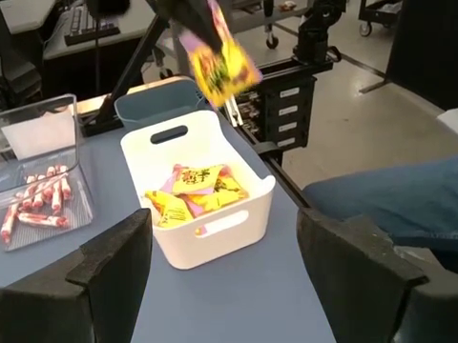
Can you tell me the distance from the gripper's fingers to the white bin at column 199, row 191? Round it. Use a full sentence. The white bin at column 199, row 191 sits 12 inches from the gripper's fingertips.
